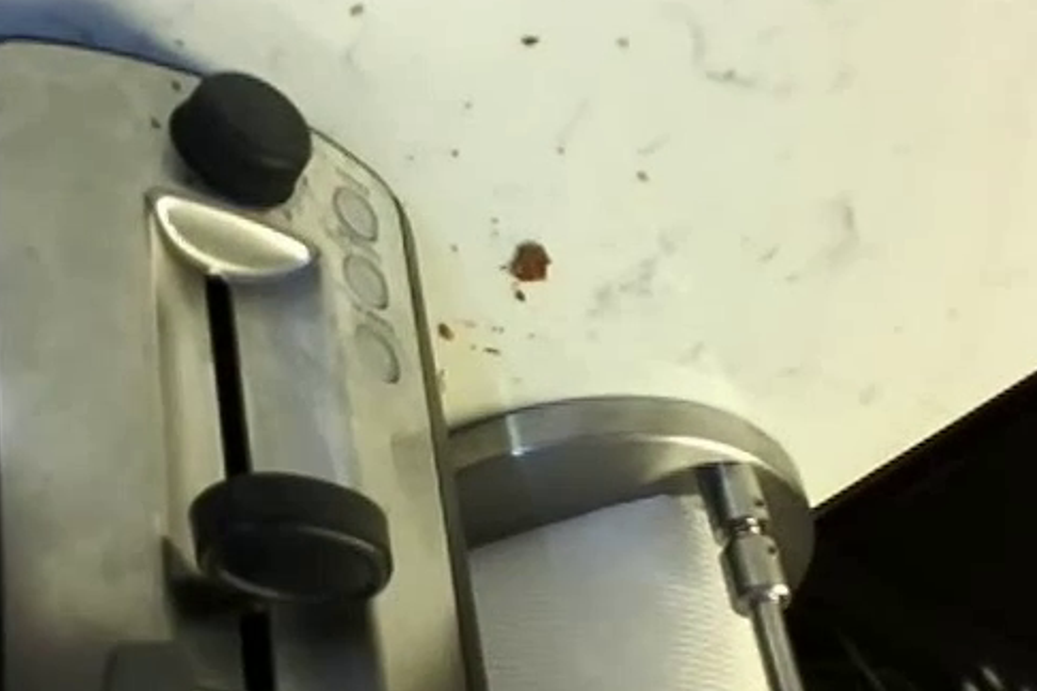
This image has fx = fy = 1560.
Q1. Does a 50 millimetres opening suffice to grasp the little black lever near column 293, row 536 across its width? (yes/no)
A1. yes

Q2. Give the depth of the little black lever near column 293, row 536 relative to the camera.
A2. 257 millimetres

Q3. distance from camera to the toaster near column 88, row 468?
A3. 265 millimetres

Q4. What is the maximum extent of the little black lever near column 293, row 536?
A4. 33 millimetres

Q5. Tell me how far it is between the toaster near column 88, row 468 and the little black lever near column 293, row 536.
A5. 38 millimetres

